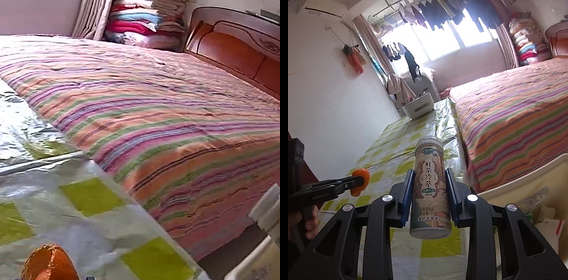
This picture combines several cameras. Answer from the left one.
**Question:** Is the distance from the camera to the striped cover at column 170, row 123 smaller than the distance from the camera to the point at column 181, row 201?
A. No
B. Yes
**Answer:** A. No

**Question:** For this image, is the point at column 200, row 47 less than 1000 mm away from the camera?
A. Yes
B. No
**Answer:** B. No

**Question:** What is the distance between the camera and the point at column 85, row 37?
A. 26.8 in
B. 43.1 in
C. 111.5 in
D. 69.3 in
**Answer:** C. 111.5 in

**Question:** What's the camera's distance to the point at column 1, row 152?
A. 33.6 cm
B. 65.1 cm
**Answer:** A. 33.6 cm

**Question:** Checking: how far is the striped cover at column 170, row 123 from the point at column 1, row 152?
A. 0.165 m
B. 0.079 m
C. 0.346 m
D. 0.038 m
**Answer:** C. 0.346 m

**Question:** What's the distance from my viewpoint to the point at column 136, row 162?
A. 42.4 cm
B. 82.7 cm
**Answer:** A. 42.4 cm

